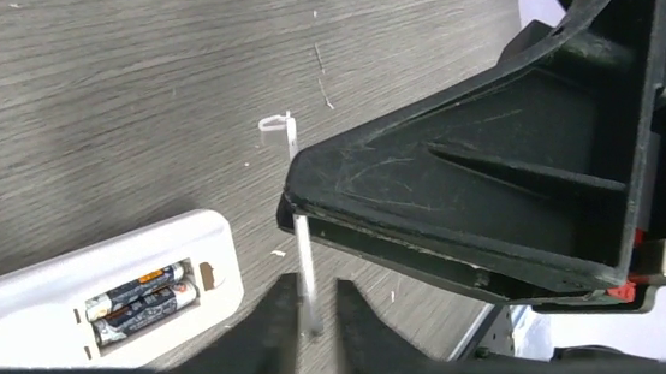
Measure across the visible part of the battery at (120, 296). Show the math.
Real span ≈ 4.0 cm
Edges: (86, 313), (183, 268)
Apparent span = √((183 - 86)² + (313 - 268)²) = 107 px
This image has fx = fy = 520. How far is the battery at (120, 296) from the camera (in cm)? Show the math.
Depth = focal length · real span / apparent span = 520 · 4.0 / 107 = 19.4 cm
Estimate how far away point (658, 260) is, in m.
0.119
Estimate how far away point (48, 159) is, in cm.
18.3
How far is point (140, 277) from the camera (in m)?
0.192
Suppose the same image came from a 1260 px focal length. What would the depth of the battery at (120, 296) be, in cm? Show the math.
Depth = focal length · real span / apparent span = 1260 · 4.0 / 107 = 47.1 cm
